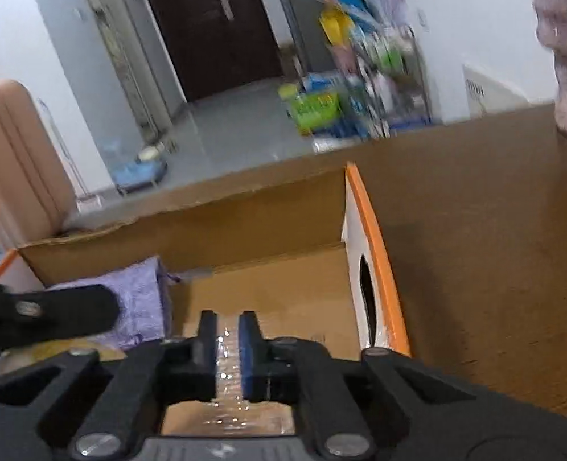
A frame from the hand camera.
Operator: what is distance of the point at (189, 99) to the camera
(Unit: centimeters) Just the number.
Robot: 462.0
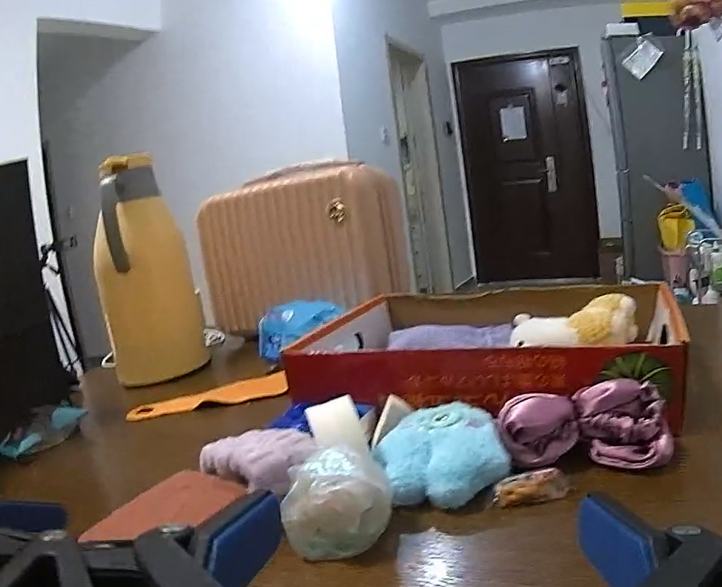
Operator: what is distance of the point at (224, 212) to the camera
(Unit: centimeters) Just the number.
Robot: 83.4
